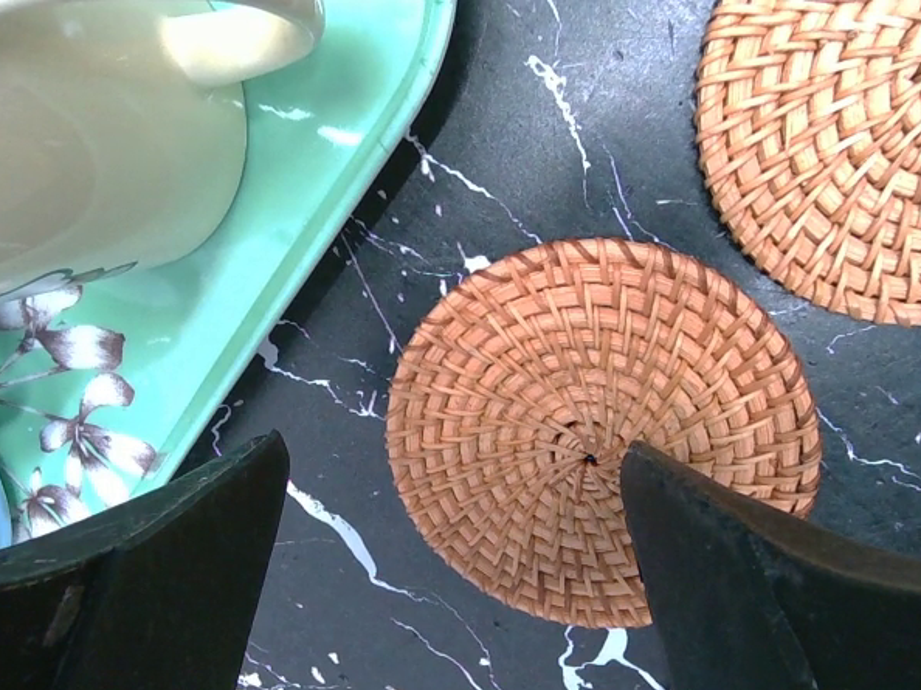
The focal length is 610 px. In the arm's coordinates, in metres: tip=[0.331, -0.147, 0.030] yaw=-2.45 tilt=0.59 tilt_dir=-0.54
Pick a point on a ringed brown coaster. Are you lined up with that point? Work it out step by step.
Ringed brown coaster: at (574, 349)
Going straight down, the gripper lands at: (454, 447)
Offset right in the picture ≈ 0.029 m
Offset up in the picture ≈ 0.027 m
Picture right, in the arm's axes = (cos(yaw), sin(yaw)) = (cos(-2.45), sin(-2.45)) = (-0.770, -0.638)
Picture up, in the arm's axes = (-sin(yaw), cos(yaw)) = (0.638, -0.770)
Move = offset right × picture right + offset up × picture up = 0.029 × (-0.770, -0.638) + 0.027 × (0.638, -0.770) = (-0.005, -0.039) m
Goal = tip + move = (0.331, -0.147) + (-0.005, -0.039) = (0.326, -0.186) m
Length of the move = √((-0.005)² + (-0.039)²) = 0.039 m
Lined up (within 0.02 m)? 0.039 ≥ 0.02, so no
